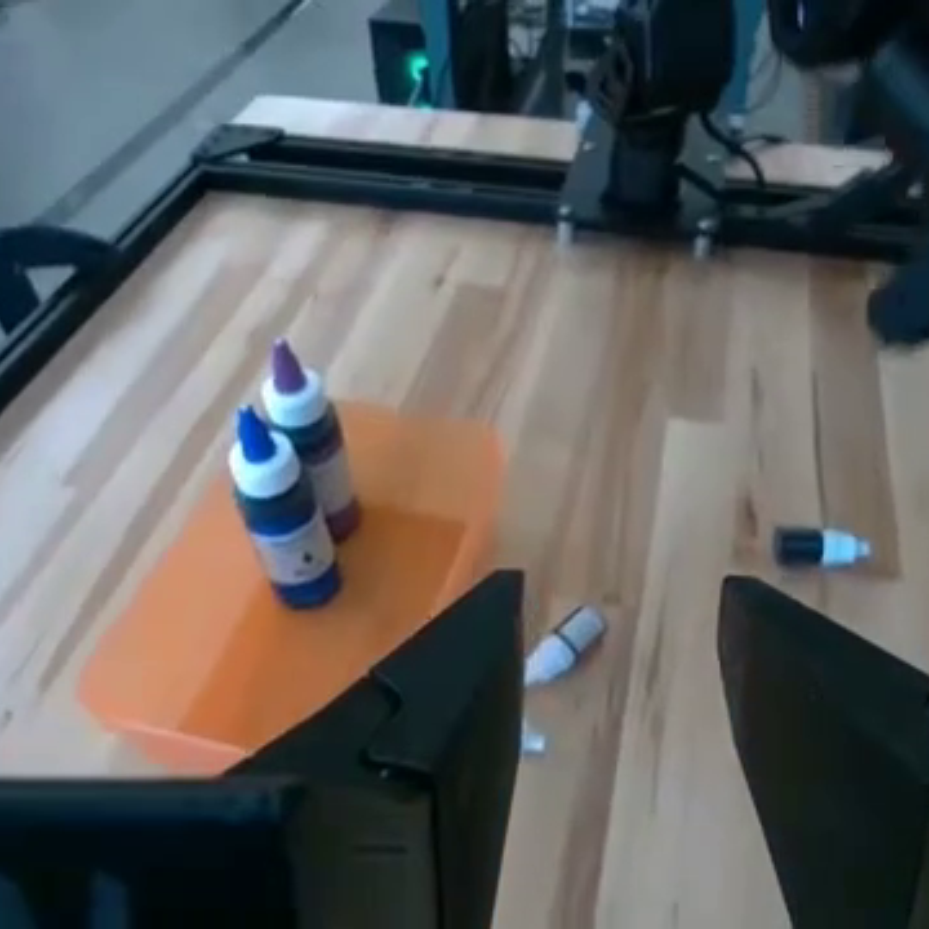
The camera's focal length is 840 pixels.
> What gripper opening do I need for the blue-capped bottle near x=287, y=530? Answer in cm.
Maybe 3.1 centimetres.
> camera to the purple-capped bottle near x=292, y=388 distance pls
Answer in cm.
Looks like 38.8 centimetres.
> the depth at the orange tray? Answer in cm.
Close to 39.9 centimetres.
